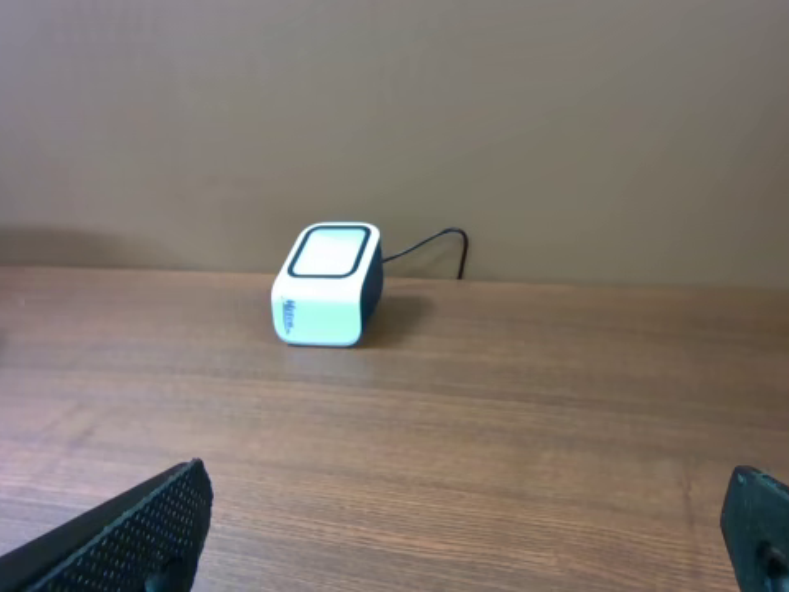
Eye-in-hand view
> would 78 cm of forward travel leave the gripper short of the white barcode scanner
nope
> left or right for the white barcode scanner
left
